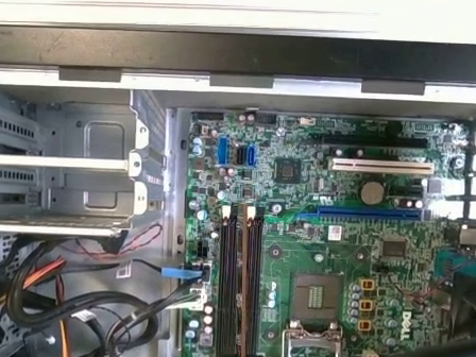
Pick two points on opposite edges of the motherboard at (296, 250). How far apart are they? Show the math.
Actual size ≈ 23.1 cm
Edge pixels: (186, 247), (449, 256)
Size in pixels = sqrt((449 - 186)^2 + (256 - 247)^2) = 263 px
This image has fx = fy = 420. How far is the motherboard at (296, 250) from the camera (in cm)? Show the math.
Distance = focal length * actual size / size in pixels = 420 * 23.1 / 263 = 36.9 cm
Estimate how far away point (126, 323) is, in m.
0.319
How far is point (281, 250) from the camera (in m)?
0.371
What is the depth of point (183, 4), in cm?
35.6
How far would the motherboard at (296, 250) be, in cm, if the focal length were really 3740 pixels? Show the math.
Distance = focal length * actual size / size in pixels = 3740 * 23.1 / 263 = 328.5 cm
